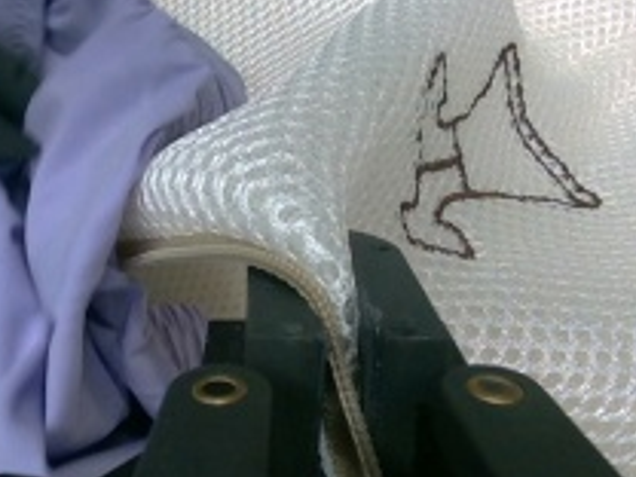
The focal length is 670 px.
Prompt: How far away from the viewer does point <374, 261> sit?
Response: approx. 9.6 cm

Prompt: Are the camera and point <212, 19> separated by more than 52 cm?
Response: no

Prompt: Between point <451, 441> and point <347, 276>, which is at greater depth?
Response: point <347, 276>

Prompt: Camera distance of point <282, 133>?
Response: approx. 10.5 cm

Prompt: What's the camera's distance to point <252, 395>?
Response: approx. 6.9 cm

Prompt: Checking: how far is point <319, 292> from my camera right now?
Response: approx. 8.7 cm

